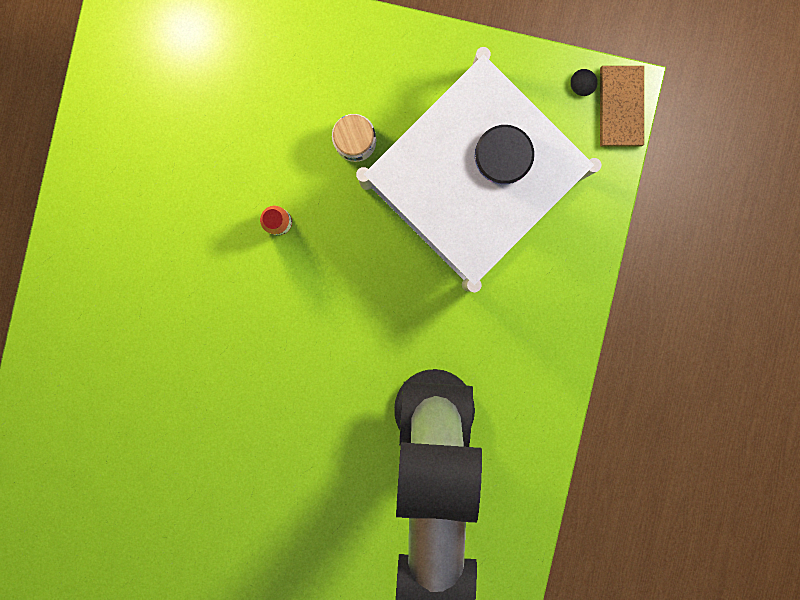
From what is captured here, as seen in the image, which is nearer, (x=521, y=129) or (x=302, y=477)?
(x=521, y=129)

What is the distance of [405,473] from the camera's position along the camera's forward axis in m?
2.22

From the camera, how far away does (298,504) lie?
2789mm

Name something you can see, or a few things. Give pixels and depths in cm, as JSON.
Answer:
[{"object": "jar", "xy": [354, 137], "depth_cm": 266.3}, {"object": "ball", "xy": [583, 82], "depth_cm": 273.9}]

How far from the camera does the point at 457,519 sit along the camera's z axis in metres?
2.24

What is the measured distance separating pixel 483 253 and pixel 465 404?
23.0 centimetres

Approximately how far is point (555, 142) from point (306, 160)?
441mm

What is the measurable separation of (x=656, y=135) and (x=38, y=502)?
4.840 feet

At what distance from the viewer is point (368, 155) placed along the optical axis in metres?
2.75

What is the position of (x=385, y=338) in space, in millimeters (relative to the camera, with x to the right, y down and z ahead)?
(-23, 61, 2786)

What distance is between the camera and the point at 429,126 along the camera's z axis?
100.41 inches

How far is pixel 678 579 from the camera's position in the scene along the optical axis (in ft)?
11.63

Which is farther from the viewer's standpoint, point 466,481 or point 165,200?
point 165,200

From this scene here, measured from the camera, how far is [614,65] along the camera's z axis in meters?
2.75

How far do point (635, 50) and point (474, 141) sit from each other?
1083mm

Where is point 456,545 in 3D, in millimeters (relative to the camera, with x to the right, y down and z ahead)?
(74, 319, 2282)

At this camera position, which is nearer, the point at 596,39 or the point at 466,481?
the point at 466,481

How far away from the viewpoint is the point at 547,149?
8.368ft
